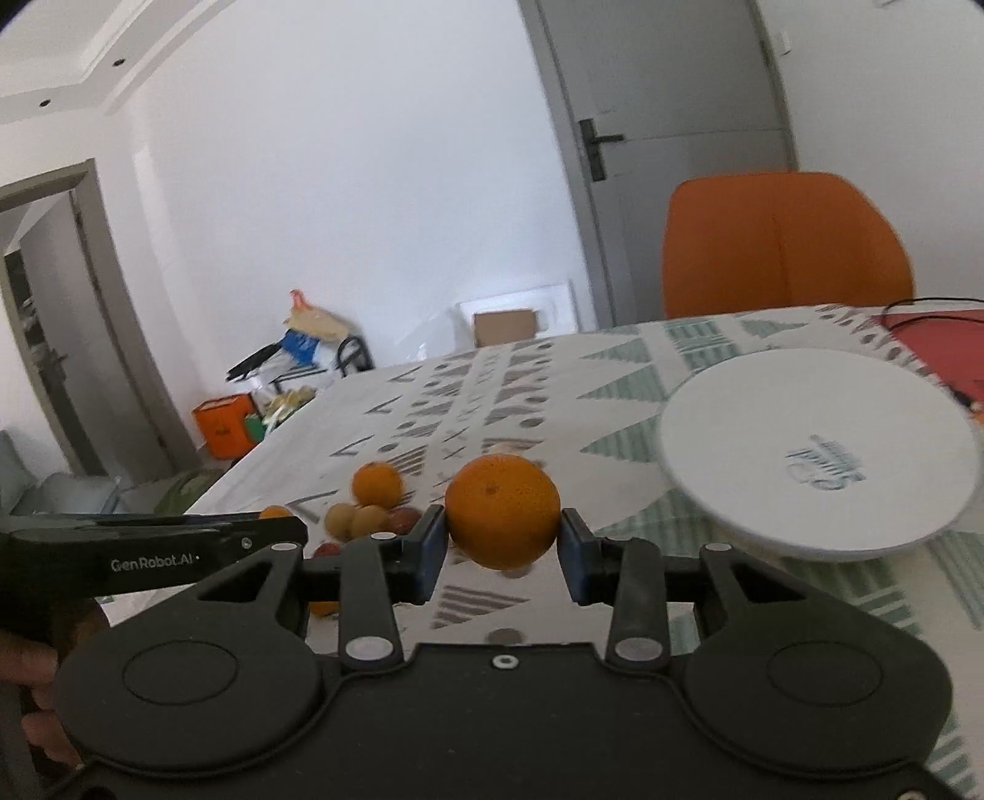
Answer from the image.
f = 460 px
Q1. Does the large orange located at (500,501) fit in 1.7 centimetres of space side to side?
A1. No.

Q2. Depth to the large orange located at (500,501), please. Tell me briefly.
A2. Approximately 11.9 centimetres.

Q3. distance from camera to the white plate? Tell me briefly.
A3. Roughly 23.9 centimetres.

